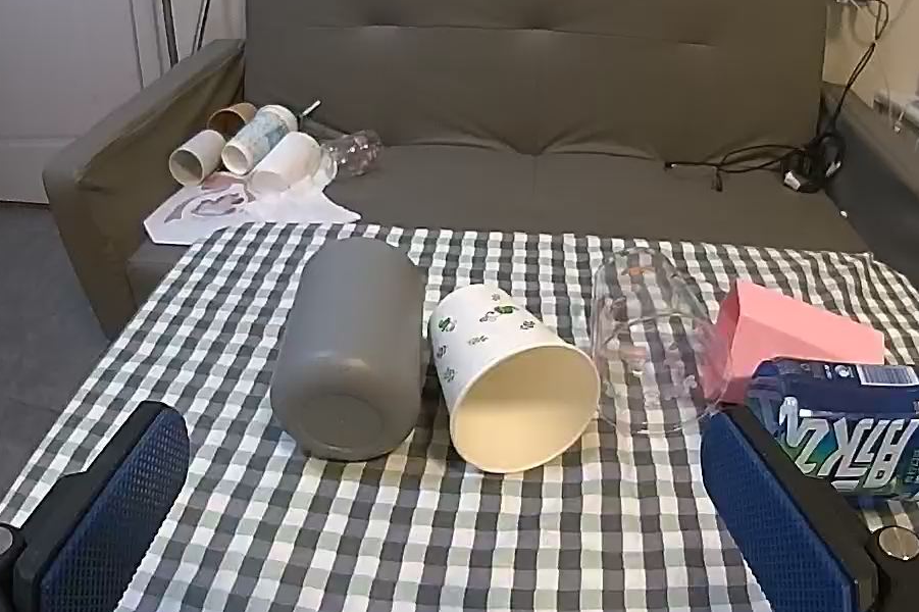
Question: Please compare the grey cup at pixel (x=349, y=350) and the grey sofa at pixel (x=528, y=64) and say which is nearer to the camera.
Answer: The grey cup.

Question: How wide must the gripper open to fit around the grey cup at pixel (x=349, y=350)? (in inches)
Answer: 2.7 inches.

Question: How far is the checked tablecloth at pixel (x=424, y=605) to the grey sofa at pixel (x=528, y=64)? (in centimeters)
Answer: 102.7 centimeters.

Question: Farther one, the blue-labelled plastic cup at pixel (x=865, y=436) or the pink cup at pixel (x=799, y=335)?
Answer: The pink cup.

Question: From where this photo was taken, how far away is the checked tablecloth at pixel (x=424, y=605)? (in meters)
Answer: 0.220 meters.

